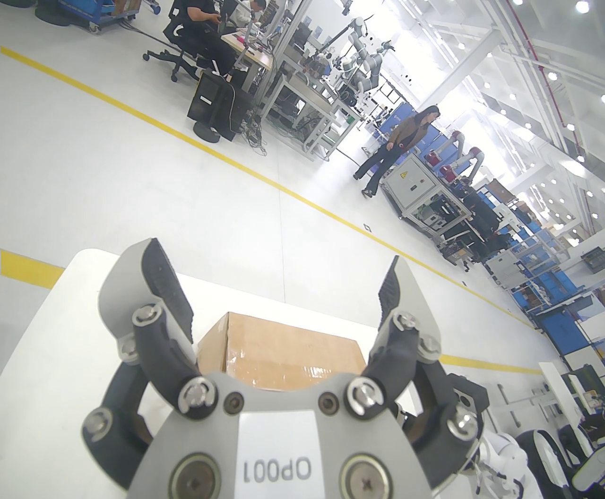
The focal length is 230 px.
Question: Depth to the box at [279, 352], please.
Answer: Roughly 14.8 in.

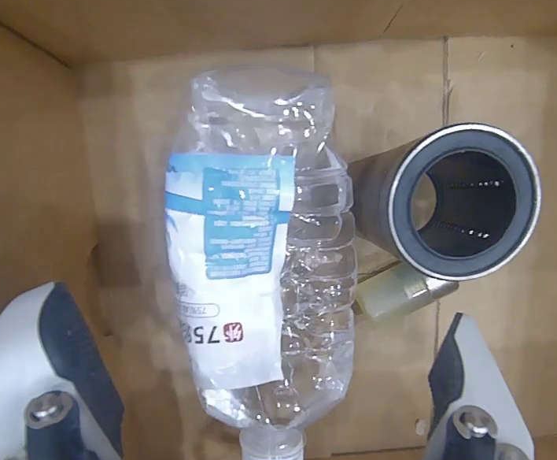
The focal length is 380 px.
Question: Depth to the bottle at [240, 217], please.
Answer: Roughly 5.5 in.

